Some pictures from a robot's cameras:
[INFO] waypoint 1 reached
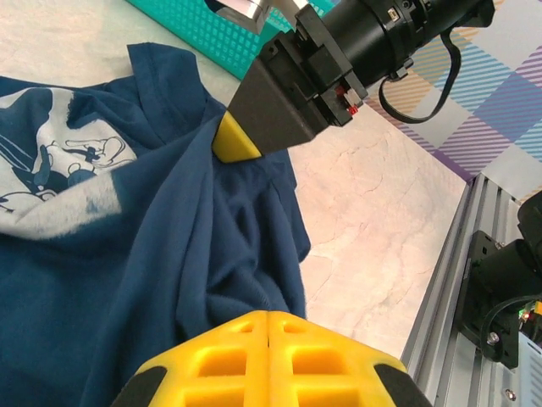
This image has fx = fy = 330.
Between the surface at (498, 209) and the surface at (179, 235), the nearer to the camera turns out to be the surface at (179, 235).
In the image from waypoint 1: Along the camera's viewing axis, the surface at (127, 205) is 21.3 centimetres out.
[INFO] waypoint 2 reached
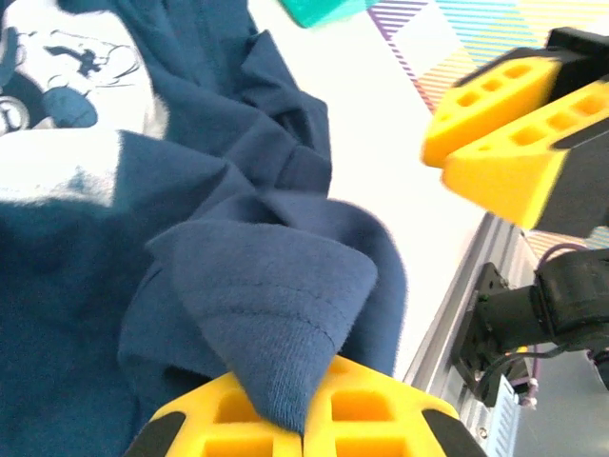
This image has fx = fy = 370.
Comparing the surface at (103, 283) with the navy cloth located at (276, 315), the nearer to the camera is the navy cloth located at (276, 315).
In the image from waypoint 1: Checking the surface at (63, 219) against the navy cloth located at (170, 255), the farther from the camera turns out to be the surface at (63, 219).
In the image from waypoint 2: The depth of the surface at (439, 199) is 49.7 centimetres.
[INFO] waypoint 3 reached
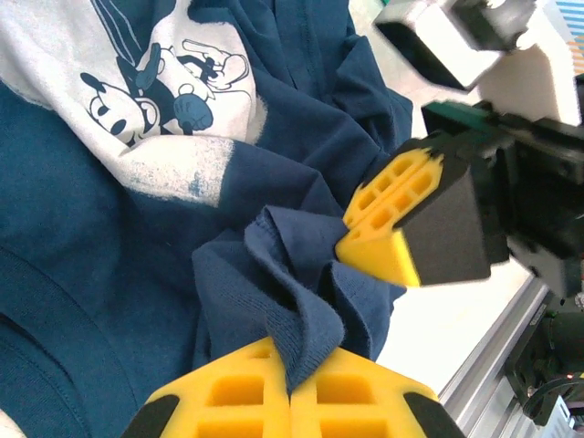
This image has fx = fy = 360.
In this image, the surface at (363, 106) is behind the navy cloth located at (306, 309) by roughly 19.2 centimetres.
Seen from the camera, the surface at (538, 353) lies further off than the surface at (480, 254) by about 22.5 centimetres.
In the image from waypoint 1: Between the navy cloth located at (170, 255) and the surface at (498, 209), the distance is 59.9 centimetres.
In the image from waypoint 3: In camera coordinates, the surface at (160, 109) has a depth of 21.7 centimetres.
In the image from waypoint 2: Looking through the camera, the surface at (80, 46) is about 20.6 centimetres away.
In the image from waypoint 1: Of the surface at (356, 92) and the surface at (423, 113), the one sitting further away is the surface at (423, 113).
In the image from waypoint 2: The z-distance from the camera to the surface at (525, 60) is 16.2 centimetres.
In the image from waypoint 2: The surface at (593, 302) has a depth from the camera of 33.2 centimetres.
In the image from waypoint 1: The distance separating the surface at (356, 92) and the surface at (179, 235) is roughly 12.7 centimetres.
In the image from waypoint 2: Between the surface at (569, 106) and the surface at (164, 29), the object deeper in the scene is the surface at (164, 29).
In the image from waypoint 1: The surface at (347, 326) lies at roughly 29.0 centimetres from the camera.
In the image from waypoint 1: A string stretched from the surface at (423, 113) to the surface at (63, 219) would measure 65.3 centimetres.
